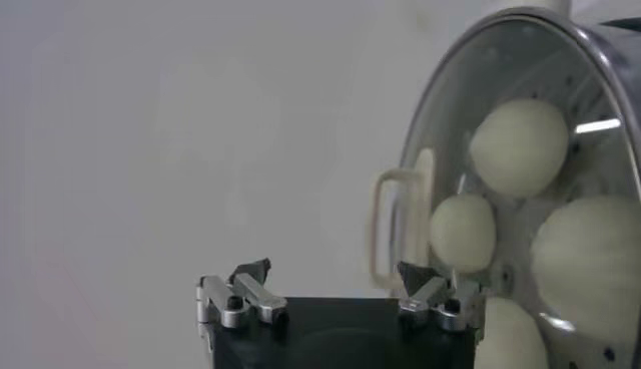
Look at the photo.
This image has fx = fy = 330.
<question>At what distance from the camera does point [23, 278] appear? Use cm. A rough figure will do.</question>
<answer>57</answer>
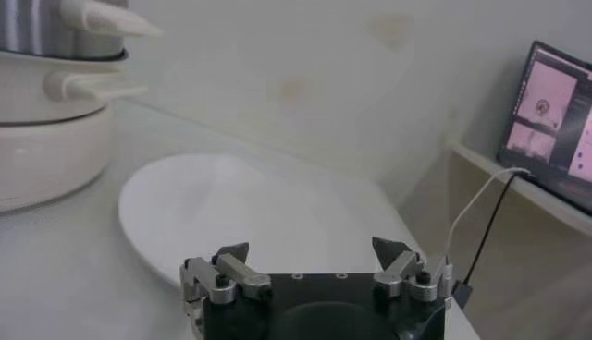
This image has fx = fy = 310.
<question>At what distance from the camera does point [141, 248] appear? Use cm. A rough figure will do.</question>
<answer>26</answer>
